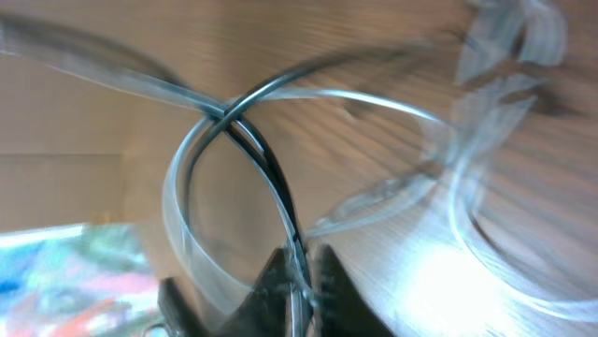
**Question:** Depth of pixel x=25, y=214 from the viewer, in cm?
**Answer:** 73

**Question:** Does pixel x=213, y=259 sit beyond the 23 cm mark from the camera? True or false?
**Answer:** True.

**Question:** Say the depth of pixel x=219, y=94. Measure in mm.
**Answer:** 461

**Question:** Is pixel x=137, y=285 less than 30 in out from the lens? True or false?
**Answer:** False.

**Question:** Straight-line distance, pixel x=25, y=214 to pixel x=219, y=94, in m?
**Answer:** 0.65

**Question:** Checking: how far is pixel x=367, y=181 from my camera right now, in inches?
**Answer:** 10

